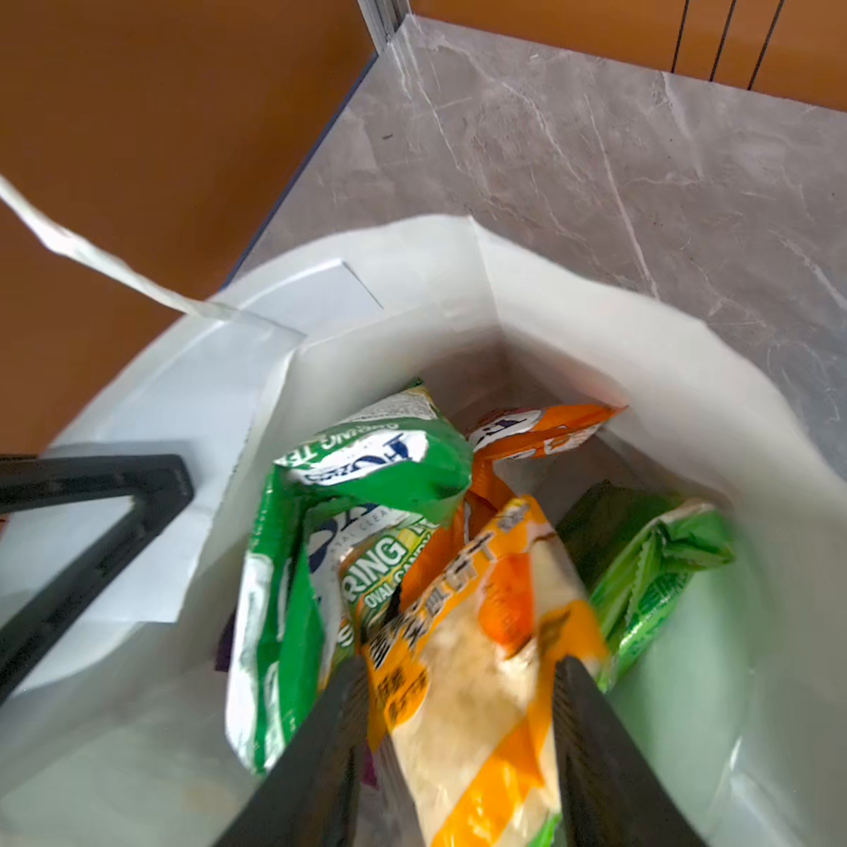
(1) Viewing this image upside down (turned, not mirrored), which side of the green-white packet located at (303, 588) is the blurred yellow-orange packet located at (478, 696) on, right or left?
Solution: left
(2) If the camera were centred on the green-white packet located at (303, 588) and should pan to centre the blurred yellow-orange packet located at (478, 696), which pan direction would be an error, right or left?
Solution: left
